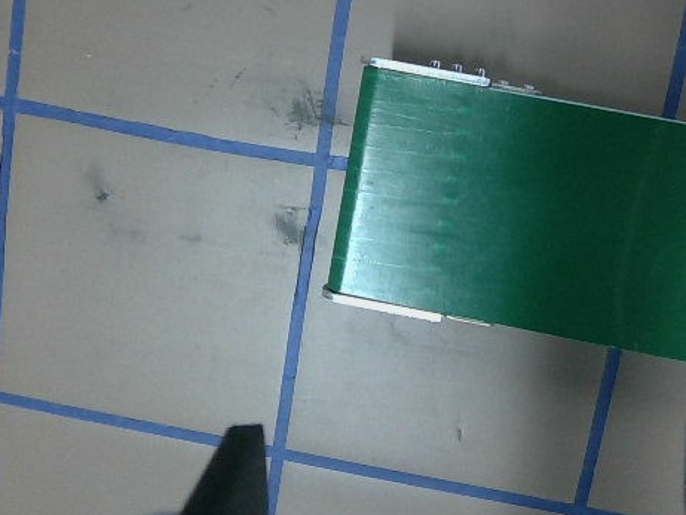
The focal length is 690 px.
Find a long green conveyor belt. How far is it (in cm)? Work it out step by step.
Location: (642, 233)
Edge pixels: (605, 343), (647, 117)
Size in the image = sqrt((647 - 605)^2 + (343 - 117)^2) = 230 px
Actual size: about 14.5 cm
Distance from the camera = focal length * actual size / size in the image = 690 * 14.5 / 230 = 43.5 cm
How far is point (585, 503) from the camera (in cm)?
53.1
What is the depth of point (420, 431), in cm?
53.2
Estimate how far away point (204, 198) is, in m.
0.52
